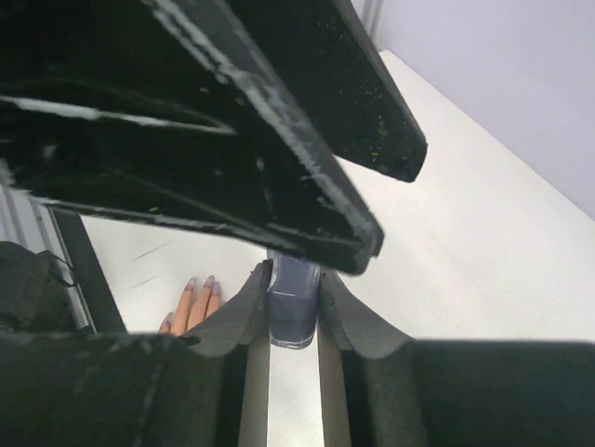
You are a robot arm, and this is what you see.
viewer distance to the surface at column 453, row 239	565 mm.
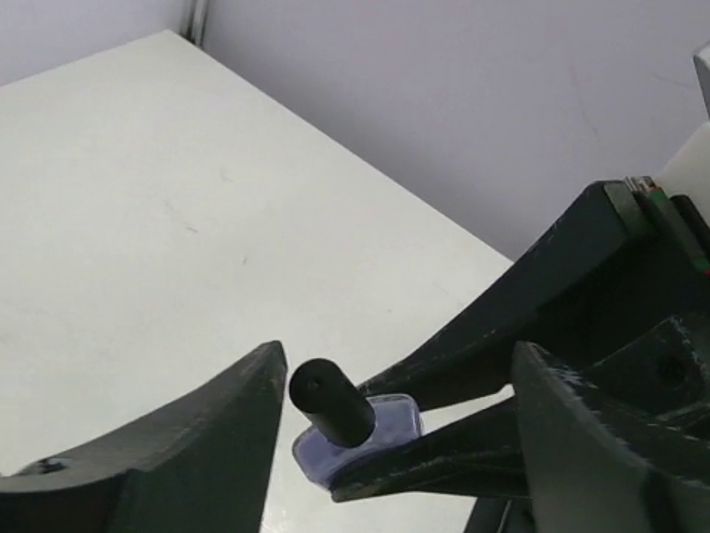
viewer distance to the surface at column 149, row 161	713 mm.
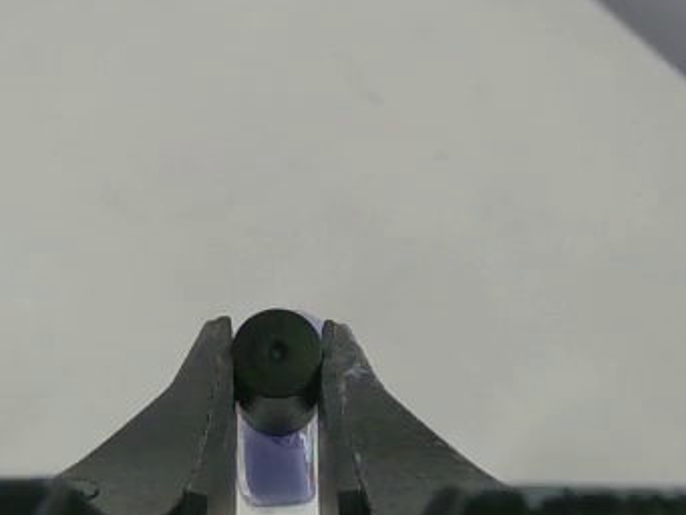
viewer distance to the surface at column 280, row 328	131 mm.
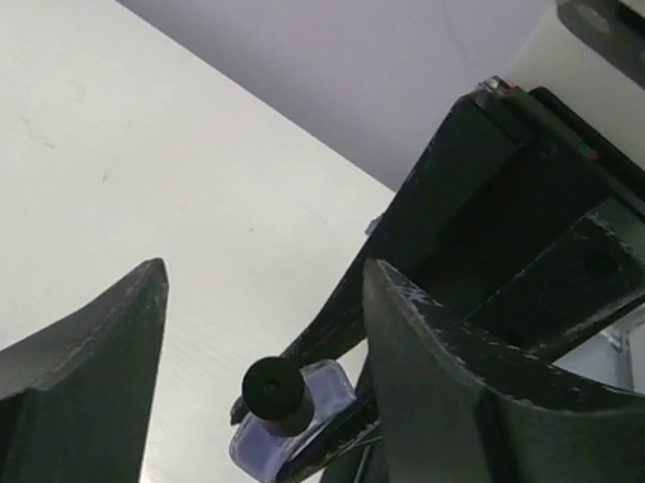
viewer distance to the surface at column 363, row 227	771 mm.
